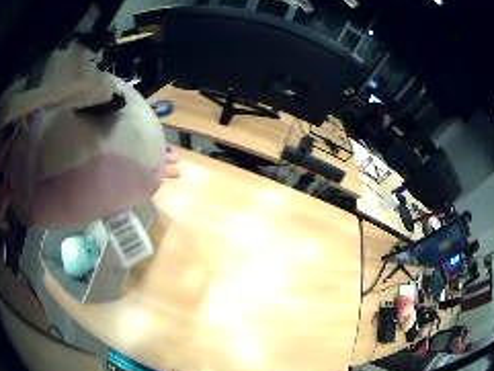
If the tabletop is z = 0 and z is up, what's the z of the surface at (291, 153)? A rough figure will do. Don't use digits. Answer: Eleven centimetres
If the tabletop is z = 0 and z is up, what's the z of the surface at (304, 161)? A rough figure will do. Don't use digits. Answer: Eleven centimetres
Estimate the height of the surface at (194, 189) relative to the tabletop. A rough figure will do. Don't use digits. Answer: Zero centimetres
